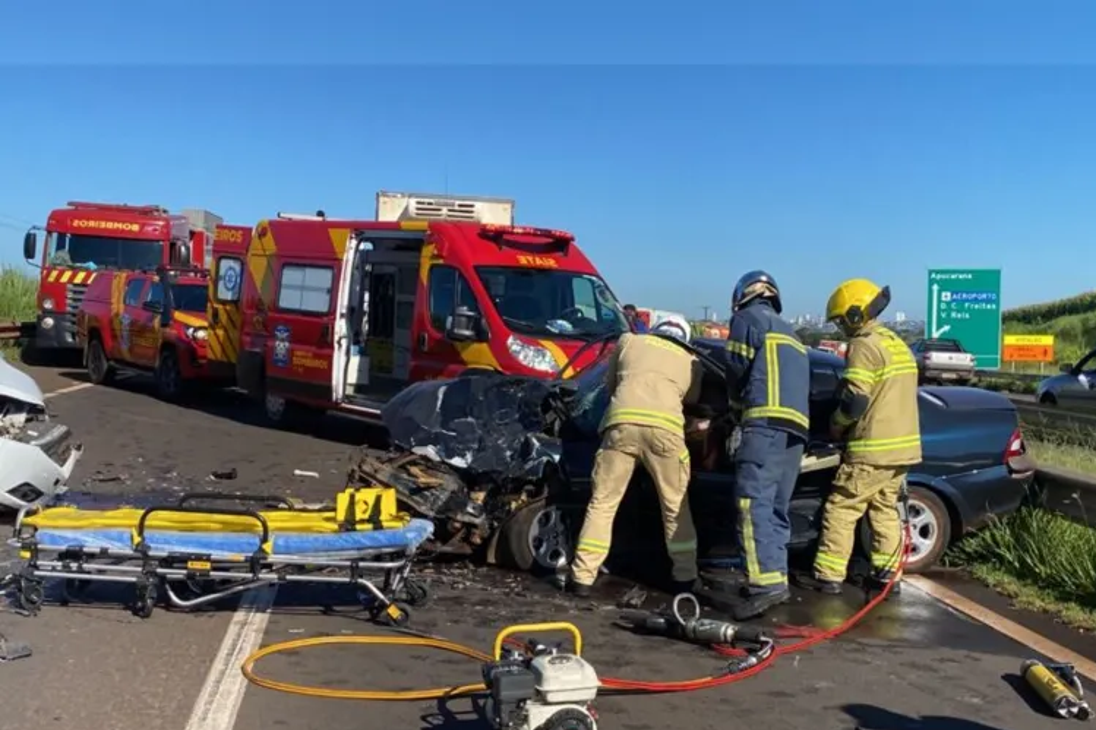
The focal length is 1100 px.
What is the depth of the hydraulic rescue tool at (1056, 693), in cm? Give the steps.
Edge pixels: (1033, 659), (1087, 720)
Real size parallel to the image plane ≈ 34.5 cm
Apparent size = √((1087 - 1033)² + (720 - 659)²) = 81 px
Depth = focal length × real size / apparent size = 1100 × 34.5 / 81 = 468.5 cm
